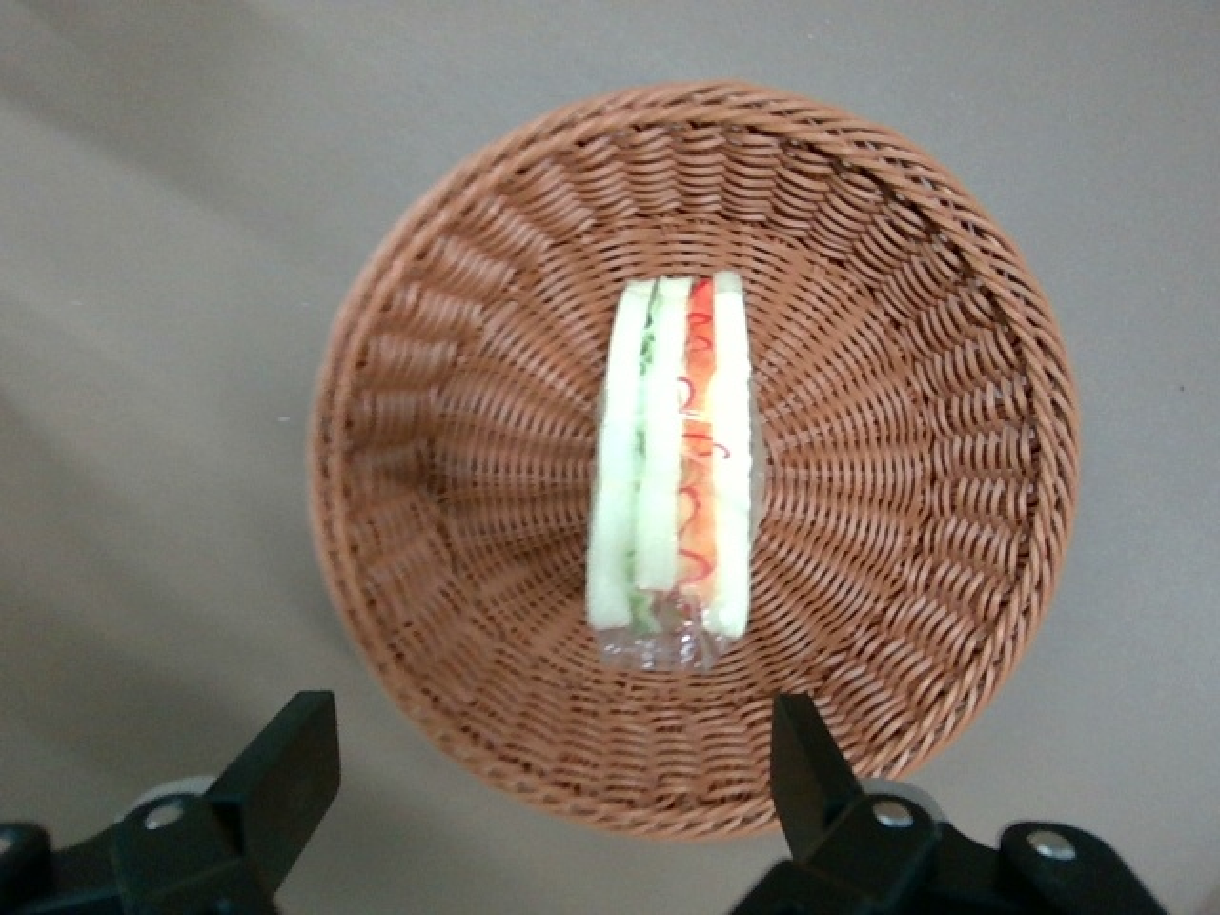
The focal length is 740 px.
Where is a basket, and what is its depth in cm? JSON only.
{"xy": [917, 399], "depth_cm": 31.6}
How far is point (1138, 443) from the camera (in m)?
0.330
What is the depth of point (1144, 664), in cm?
34.6
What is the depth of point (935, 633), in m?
0.307
